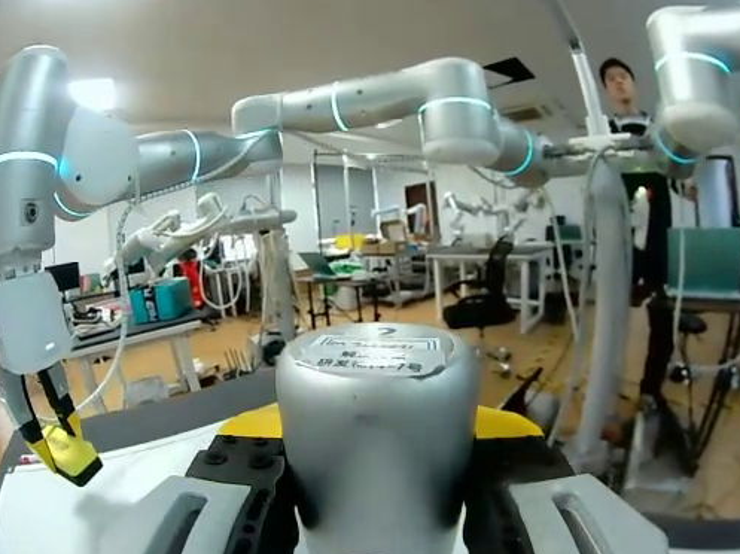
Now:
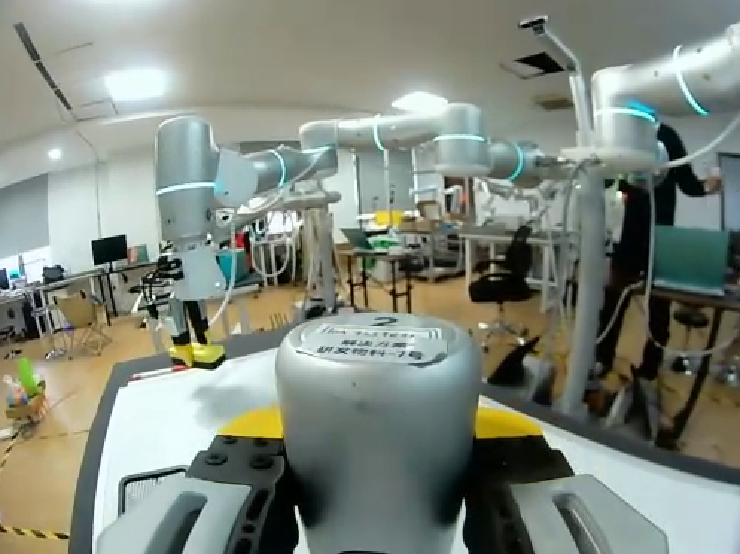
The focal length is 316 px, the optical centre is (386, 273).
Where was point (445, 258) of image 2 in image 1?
[412, 281]
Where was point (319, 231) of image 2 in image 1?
[274, 256]
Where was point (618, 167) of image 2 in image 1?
[703, 133]
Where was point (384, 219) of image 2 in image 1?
[346, 243]
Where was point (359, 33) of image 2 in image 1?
[319, 38]
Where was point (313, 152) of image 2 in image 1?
[247, 137]
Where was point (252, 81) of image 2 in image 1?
[206, 94]
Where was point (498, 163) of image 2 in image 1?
[507, 144]
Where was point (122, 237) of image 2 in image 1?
[75, 264]
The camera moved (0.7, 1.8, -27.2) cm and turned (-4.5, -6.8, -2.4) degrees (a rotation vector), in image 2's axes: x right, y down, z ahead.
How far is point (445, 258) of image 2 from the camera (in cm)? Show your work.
Same point in image 1: (412, 281)
Lens distortion: small
Corrected for the turn = (412, 281) rotated by (4.5, 6.8, 2.4) degrees = (451, 258)
Shift in x = 451 - 445 = 6 px, too small to triangulate
Estimated depth ~ 481.5 cm
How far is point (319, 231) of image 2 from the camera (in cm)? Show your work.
Same point in image 1: (274, 256)
Lens distortion: small
Corrected for the turn = (274, 256) rotated by (4.5, 6.8, 2.4) degrees = (315, 228)
Shift in x = 315 - 319 = -4 px, too small to triangulate
Estimated depth ~ 240.6 cm
